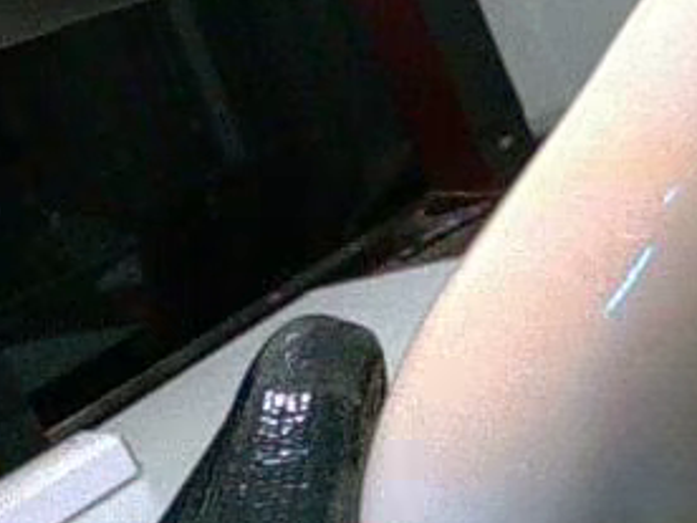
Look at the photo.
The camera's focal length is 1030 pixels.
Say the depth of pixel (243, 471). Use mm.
About 65 mm from the camera.
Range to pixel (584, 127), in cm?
Around 6.1 cm.
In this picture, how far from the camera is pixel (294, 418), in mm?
Pixel (294, 418) sits about 70 mm away.
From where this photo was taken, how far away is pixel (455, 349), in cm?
Depth: 6.3 cm.
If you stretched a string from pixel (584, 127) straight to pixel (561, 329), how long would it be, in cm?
Somewhere around 1.2 cm.
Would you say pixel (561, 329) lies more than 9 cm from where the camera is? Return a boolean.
false
